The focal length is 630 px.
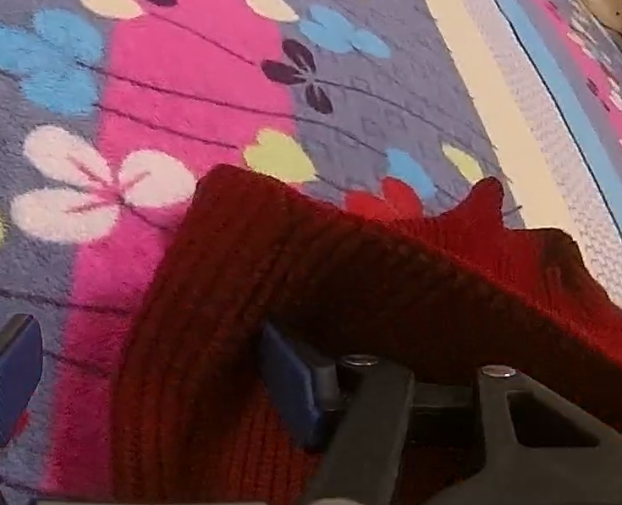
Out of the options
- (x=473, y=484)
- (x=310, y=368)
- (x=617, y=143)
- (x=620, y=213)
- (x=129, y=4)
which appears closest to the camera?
(x=473, y=484)

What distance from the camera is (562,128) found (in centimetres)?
67.3

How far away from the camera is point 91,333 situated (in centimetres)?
20.9

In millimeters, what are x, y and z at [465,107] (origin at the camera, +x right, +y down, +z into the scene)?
(137, -120, 525)

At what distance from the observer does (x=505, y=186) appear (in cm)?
48.7

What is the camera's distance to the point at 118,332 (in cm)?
21.7

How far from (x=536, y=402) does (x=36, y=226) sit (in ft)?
0.615

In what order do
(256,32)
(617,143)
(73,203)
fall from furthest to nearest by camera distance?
(617,143) → (256,32) → (73,203)

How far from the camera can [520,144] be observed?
560 millimetres

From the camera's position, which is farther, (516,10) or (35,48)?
(516,10)

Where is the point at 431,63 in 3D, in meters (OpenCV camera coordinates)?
(0.111, -0.161, 0.535)

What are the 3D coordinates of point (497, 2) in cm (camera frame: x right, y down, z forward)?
(28.6, -34.7, 83.9)

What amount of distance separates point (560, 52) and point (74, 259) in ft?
3.006

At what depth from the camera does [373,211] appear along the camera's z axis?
1.172 feet

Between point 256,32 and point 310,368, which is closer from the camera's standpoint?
point 310,368

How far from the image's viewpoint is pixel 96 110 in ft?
0.881

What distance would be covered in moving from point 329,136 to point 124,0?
145 mm

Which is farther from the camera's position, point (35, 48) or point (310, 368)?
point (35, 48)

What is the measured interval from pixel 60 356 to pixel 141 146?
11.4 centimetres

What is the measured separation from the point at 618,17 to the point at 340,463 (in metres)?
1.661

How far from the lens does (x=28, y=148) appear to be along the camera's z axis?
232mm

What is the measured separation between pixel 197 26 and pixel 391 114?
15.2 centimetres

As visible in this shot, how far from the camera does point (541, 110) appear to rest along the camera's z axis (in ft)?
2.156
